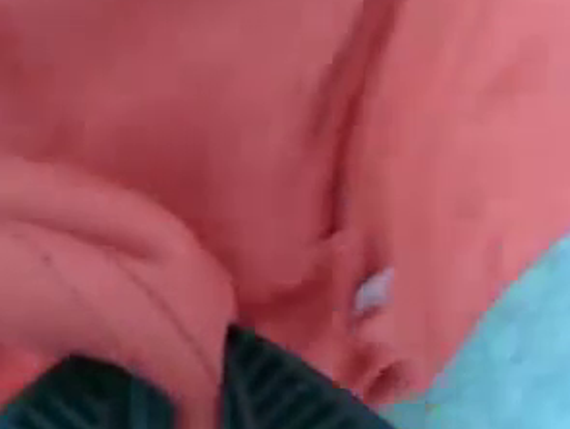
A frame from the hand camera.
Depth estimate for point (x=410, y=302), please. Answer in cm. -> Close to 19.5 cm.
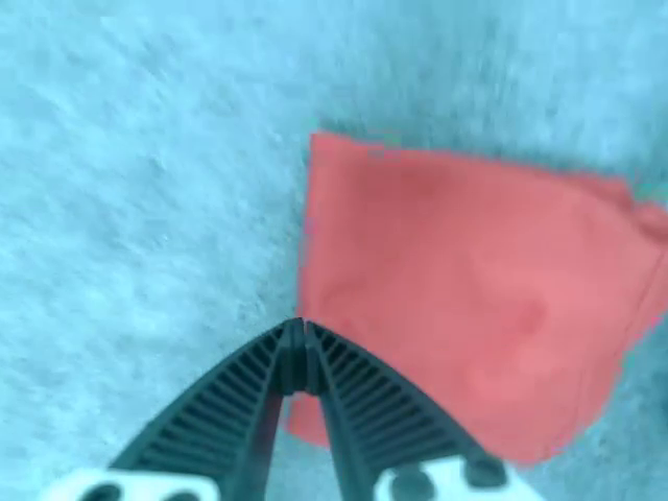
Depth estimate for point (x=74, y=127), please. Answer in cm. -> Close to 20.7 cm.
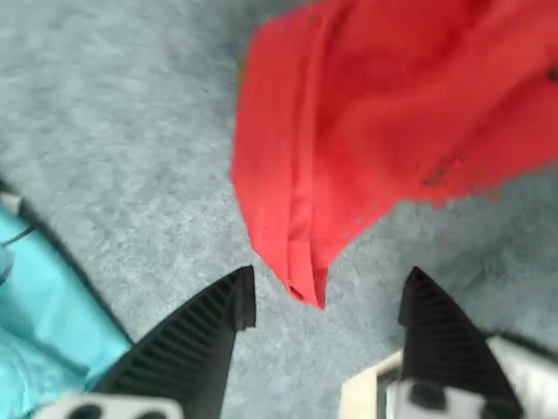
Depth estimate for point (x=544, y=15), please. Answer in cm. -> Close to 13.8 cm.
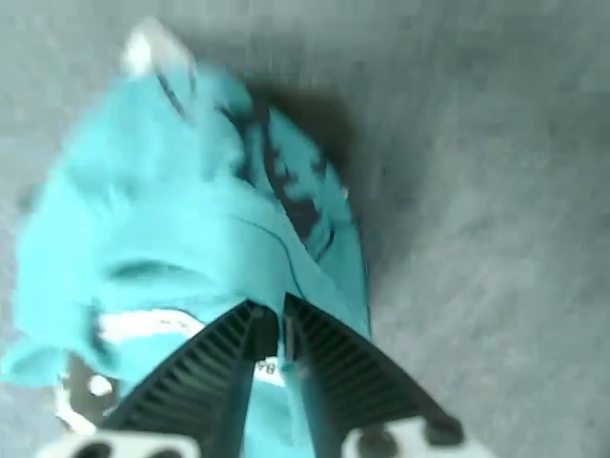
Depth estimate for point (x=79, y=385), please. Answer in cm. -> Close to 22.9 cm.
